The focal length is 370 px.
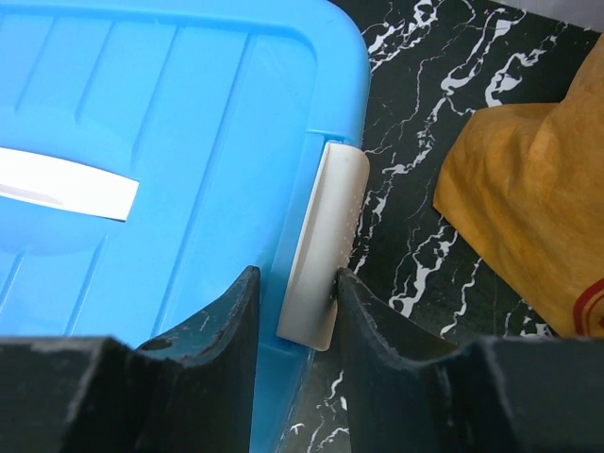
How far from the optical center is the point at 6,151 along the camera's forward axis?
19.5 cm

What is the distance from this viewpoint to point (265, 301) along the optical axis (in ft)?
0.479

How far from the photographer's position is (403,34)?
0.373 meters

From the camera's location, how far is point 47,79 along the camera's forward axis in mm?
203

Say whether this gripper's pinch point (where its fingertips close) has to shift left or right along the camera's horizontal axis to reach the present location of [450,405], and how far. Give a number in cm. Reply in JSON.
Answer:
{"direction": "right", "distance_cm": 2.0}

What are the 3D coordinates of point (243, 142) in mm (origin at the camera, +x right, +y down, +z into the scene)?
(-29, -41, 172)

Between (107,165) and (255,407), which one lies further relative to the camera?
(107,165)

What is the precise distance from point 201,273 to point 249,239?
2.7 cm

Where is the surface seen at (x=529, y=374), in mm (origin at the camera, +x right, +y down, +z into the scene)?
(20, 13, 32)

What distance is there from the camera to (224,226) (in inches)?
6.50

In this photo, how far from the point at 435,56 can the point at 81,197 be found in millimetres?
335

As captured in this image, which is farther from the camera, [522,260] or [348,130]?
[522,260]

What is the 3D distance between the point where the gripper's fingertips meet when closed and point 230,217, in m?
0.044

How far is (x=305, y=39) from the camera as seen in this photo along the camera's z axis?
0.173 meters

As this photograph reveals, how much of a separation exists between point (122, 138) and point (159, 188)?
0.036 metres

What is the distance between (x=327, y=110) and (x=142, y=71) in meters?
0.104

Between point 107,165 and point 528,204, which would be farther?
point 528,204

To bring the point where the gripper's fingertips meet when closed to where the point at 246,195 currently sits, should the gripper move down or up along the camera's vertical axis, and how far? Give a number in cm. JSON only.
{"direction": "up", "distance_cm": 3.5}

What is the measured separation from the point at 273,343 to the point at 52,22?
0.221 metres

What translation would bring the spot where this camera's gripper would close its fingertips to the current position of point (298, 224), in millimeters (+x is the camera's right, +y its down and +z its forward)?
(-1, -22, 2)

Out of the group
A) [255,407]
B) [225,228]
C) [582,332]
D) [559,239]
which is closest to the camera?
[255,407]

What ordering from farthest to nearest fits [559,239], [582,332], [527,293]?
[527,293], [582,332], [559,239]

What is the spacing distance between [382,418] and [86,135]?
0.197m

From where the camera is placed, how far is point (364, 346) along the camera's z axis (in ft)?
0.278

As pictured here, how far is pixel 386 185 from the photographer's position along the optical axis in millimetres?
337

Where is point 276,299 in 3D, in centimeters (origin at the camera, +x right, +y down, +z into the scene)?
(-1.1, 2.7, 14.5)

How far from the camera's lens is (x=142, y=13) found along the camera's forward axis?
0.636ft
